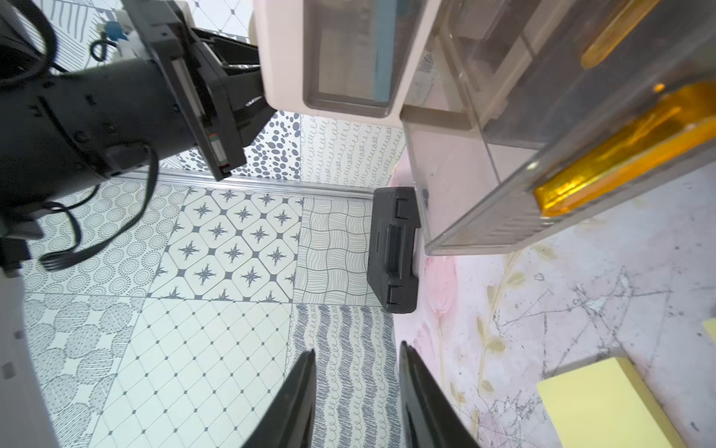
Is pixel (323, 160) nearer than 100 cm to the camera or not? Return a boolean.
True
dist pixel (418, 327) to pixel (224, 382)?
~43 cm.
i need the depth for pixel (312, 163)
~72 cm.
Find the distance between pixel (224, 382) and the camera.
~54 cm.
